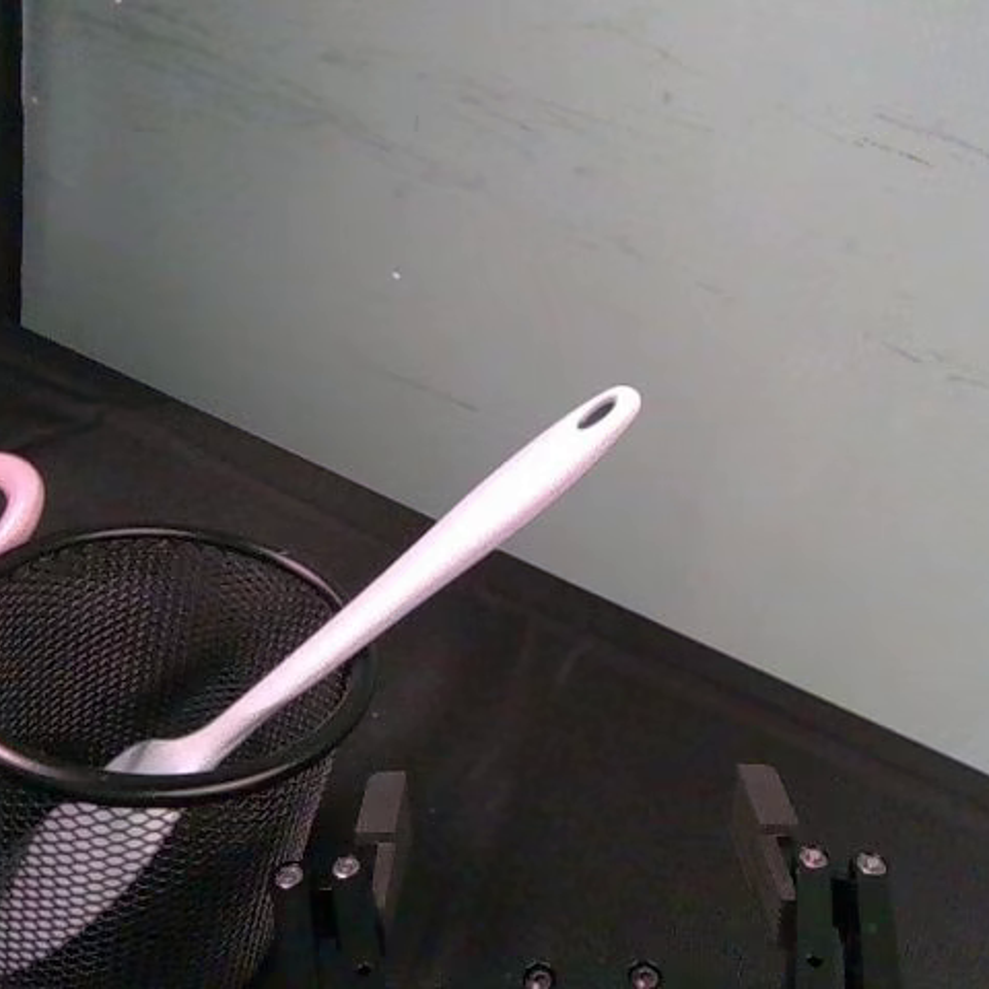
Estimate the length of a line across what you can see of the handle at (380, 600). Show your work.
Actual size: about 13.5 cm
Edge pixels: (195, 749), (637, 395)
Apparent size = sqrt((637 - 195)^2 + (749 - 395)^2) = 566 px
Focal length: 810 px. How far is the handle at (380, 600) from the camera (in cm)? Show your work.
Distance from the camera = focal length * actual size / apparent size = 810 * 13.5 / 566 = 19.3 cm
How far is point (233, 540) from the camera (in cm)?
21.4
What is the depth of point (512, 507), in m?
0.18
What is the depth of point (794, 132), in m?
0.60
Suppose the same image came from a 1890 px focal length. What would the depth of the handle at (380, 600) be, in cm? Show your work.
Distance from the camera = focal length * actual size / apparent size = 1890 * 13.5 / 566 = 45.1 cm
